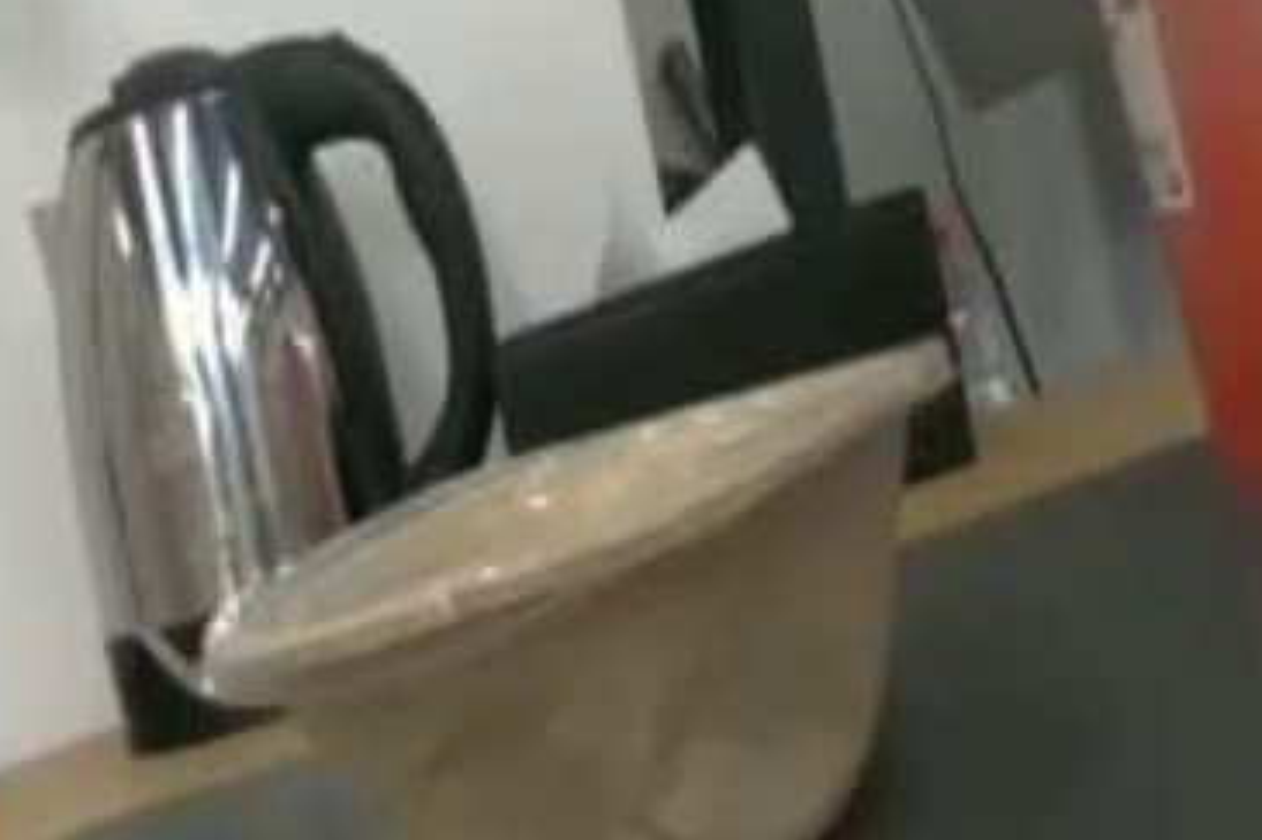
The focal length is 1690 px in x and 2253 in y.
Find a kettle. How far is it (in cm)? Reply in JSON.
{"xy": [226, 388], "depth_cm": 75.7}
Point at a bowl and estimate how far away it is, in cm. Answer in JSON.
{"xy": [592, 675], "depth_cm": 28.4}
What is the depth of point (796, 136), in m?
1.001
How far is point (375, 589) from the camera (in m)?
0.404
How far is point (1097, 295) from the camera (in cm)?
287.7
